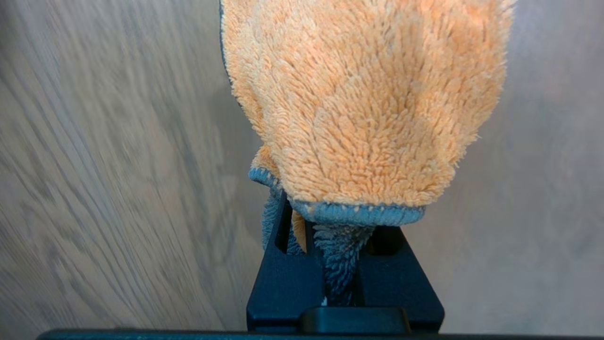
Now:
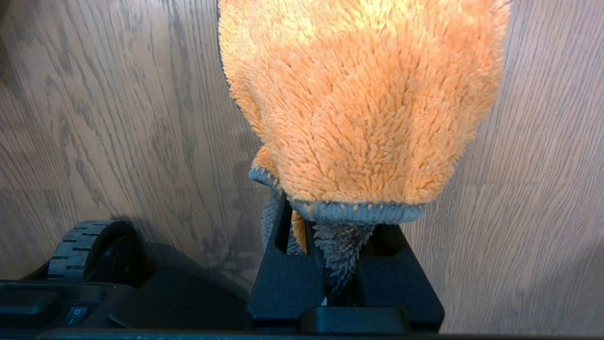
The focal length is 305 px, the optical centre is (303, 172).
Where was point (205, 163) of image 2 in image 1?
[227, 293]
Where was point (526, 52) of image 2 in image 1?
out of view
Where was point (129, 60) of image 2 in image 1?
[125, 191]
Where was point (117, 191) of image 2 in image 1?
[122, 309]
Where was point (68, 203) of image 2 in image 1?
[66, 315]
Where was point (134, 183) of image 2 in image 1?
[141, 304]
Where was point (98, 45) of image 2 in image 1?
[82, 173]
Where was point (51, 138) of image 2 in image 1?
[36, 259]
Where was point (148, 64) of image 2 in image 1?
[150, 197]
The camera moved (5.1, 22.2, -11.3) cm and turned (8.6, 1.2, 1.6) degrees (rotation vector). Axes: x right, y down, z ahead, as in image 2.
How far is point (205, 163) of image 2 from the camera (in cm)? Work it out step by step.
In image 1: (227, 293)
Lens distortion: small
Without the rotation = (227, 293) rotated by (-8.6, -1.2, -1.6) degrees = (218, 353)
Disparity in y = 353 − 163 = 190 px
Pixels from centre = 353 − 172 = 181 px
Depth = (focal length × move down − pixels from centre × move ahead) ÷ disparity = (305 × 22.2 − 181 × (-11.3)) ÷ 190 = (6771 − (-2045.3)) ÷ 190 = 8816.3 ÷ 190 = 46.4 cm
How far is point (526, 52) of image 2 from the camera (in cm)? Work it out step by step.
In image 1: out of view, so can't triangulate
Depth by eye ≈ 37.2 cm
